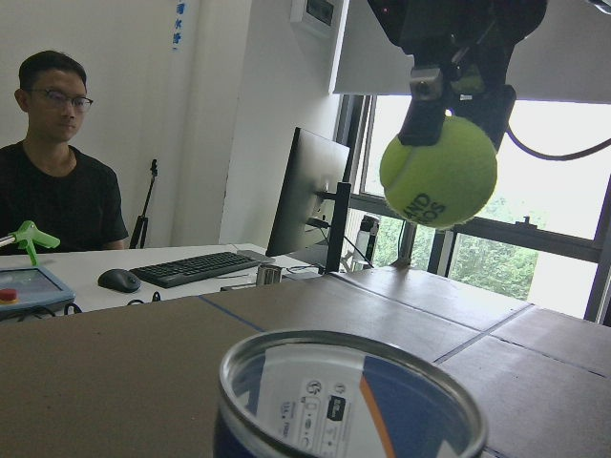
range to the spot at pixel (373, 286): 4 feet
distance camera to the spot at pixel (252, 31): 8 feet
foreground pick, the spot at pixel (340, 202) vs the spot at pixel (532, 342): the spot at pixel (532, 342)
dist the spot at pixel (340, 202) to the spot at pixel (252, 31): 5 feet
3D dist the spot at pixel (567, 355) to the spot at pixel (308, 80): 8 feet
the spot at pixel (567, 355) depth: 3 feet
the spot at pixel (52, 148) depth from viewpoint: 4 feet
